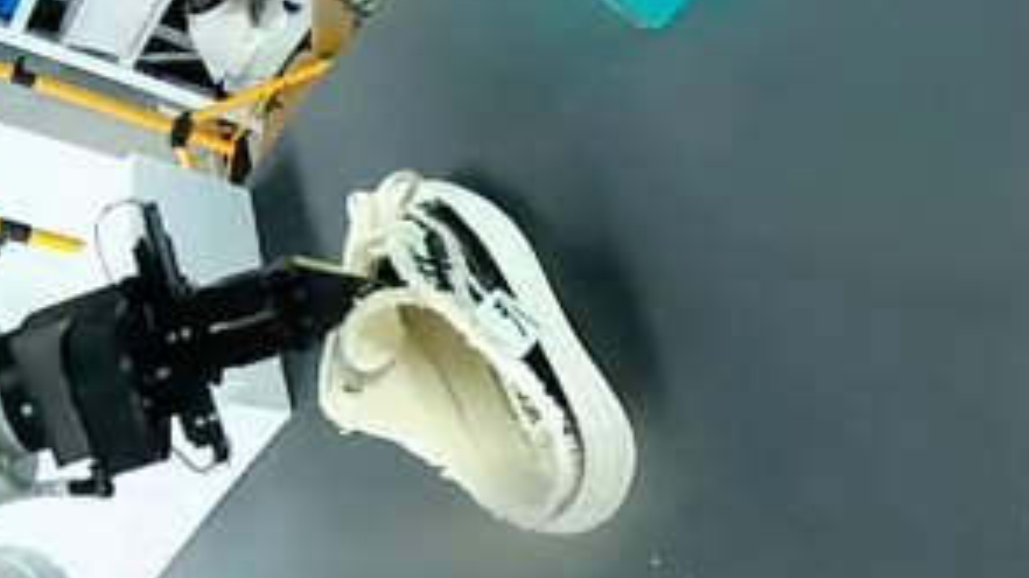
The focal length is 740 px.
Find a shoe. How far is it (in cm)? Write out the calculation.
Pixel: (456, 366)
Edge pixels: (423, 461), (536, 260)
Apparent span = sqrt((536 - 423)^2 + (461 - 260)^2) = 231 px
Physical span ≈ 12.9 cm
Distance from the camera = focal length * physical span / apparent span = 740 * 12.9 / 231 = 41.3 cm
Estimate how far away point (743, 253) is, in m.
0.337
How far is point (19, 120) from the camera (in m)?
1.814
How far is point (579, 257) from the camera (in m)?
0.408
